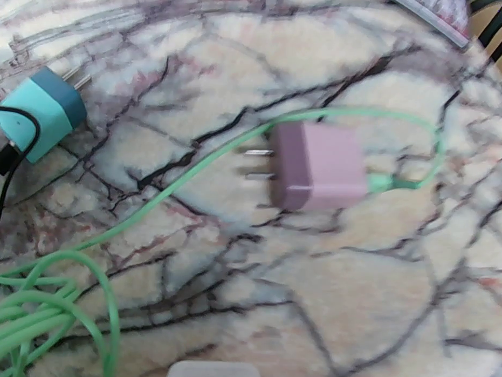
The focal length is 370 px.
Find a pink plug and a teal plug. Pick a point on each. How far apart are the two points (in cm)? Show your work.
Pink plug: pixel (320, 172), depth: about 16.7 cm
Teal plug: pixel (46, 94), depth: about 17.9 cm
Gap across the image: about 15.1 cm
Depth gap = 17.9 - 16.7 = 1.2 cm
Distance = sqrt(gap across the image^2 + depth gap^2) = sqrt(15.1^2 + 1.2^2) = 15.1 cm
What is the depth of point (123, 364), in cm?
16.2
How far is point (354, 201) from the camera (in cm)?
17.5
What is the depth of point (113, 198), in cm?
18.9
